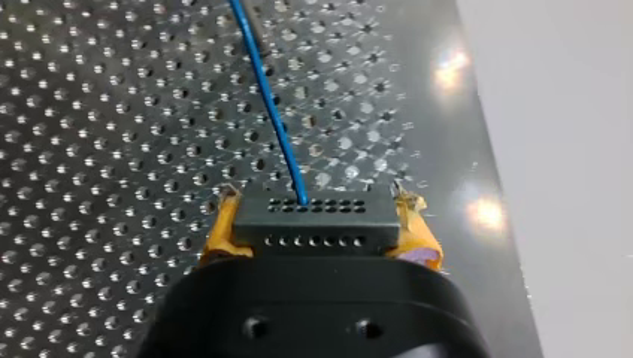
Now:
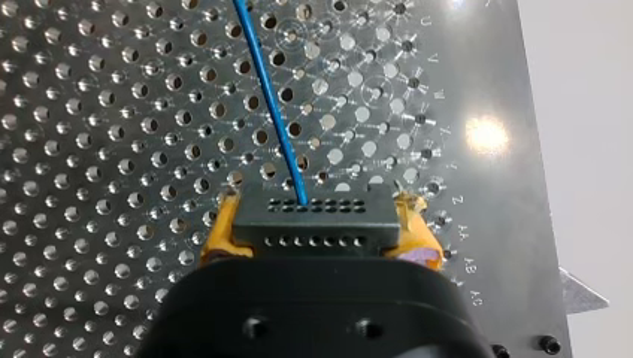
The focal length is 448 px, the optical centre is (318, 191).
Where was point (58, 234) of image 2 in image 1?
out of view
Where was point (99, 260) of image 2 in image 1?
out of view
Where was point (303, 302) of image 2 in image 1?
on the gripper
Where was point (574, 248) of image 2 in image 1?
out of view
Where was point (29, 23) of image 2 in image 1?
[94, 190]
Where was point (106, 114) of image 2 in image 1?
[156, 263]
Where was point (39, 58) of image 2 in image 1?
[101, 218]
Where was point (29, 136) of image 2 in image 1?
[87, 284]
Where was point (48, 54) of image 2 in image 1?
[109, 215]
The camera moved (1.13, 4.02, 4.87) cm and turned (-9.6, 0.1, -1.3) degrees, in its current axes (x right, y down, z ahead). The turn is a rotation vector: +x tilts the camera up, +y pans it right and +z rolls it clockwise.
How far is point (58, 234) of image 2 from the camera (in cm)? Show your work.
In image 1: out of view, so can't triangulate
Depth by eye ≈ 27.8 cm
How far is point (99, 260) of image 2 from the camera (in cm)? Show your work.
In image 1: out of view, so can't triangulate
Depth by eye ≈ 28.3 cm
